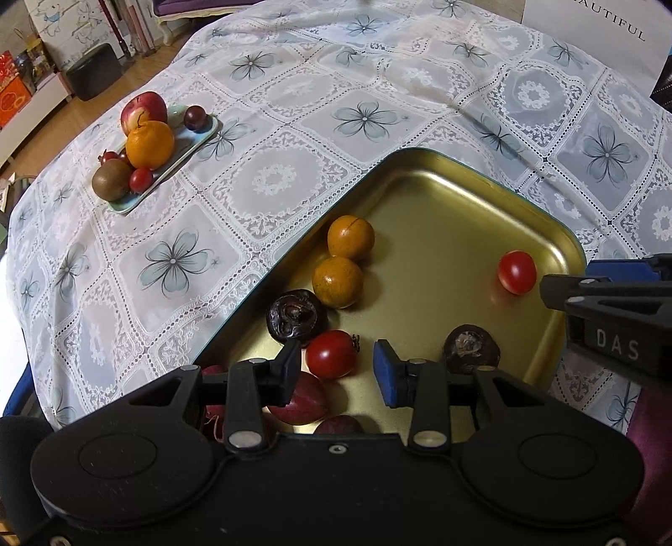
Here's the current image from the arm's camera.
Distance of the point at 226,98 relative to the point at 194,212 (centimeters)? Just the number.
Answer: 22.3
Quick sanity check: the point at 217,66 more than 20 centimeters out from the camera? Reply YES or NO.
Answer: YES
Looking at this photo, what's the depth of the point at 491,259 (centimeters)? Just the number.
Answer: 25.0
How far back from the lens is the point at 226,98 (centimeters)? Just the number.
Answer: 40.3
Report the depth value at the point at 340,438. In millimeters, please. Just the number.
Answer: 62
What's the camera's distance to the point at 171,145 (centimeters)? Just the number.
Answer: 34.5
